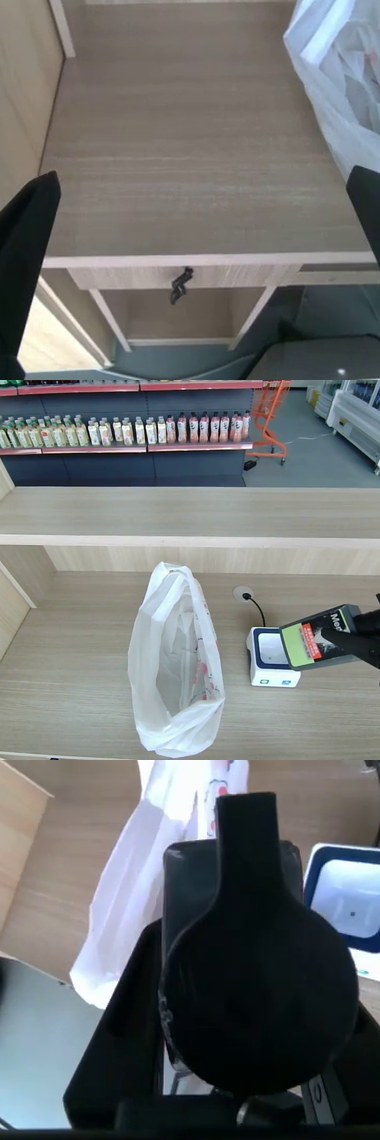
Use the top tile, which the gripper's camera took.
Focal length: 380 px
Let me know how far beyond the spot at <336, 249> the spot at <190, 336> sits along the viewing direction. [inches]
20.3 inches
How far away does the spot at <198, 52> sit from the point where this was shot? [inches]
23.2 inches
What is the distance between the camera and the spot at <140, 339>? [inches]
35.9 inches
is the camera less than 40 inches away from the spot at <247, 254>
(yes/no)
yes
Taking depth into account, what's the distance between the spot at <198, 52> and the spot at <125, 272>? [inches]
13.8 inches
